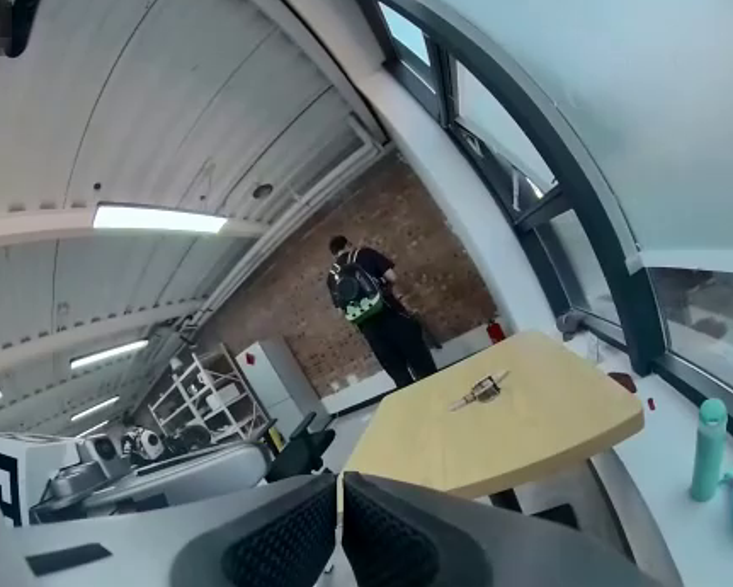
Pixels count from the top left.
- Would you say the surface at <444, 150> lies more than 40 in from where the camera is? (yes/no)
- yes
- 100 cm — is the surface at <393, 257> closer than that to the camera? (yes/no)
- no
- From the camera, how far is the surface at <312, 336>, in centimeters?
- roughly 337.0 cm
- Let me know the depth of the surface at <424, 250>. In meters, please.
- roughly 2.821 m
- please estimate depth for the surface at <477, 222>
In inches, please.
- roughly 64.7 in
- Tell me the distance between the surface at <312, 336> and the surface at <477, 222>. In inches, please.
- roughly 97.6 in
